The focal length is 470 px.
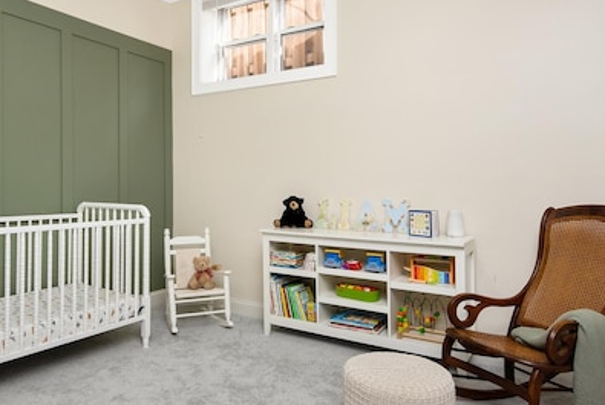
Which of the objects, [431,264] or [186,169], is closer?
[431,264]

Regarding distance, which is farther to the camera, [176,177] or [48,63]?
[176,177]

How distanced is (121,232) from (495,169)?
2405mm

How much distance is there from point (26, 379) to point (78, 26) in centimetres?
254

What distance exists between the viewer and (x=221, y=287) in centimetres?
389

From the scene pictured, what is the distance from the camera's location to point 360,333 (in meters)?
3.12

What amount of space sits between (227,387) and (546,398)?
5.39ft

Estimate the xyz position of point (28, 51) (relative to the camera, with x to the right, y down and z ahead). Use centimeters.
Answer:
(-190, -105, 303)

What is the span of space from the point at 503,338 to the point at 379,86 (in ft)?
5.91

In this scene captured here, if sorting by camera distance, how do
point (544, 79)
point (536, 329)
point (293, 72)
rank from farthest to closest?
1. point (293, 72)
2. point (544, 79)
3. point (536, 329)

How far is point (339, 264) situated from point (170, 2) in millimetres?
2907

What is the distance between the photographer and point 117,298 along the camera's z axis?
2879 mm

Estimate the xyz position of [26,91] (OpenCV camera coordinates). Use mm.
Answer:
(-1911, -774, 3016)

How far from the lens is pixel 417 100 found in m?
3.30

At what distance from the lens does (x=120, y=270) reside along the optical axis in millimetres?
3009

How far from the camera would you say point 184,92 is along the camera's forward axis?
4.22 m

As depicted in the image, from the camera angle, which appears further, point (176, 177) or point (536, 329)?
point (176, 177)

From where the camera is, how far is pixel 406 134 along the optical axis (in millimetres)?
3327

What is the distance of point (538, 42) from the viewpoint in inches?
117

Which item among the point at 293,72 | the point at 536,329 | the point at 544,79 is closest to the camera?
the point at 536,329

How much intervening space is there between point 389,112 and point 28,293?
2755mm

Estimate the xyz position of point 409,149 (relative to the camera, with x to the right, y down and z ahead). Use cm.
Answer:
(69, -35, 332)

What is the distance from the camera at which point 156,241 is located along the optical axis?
4114mm
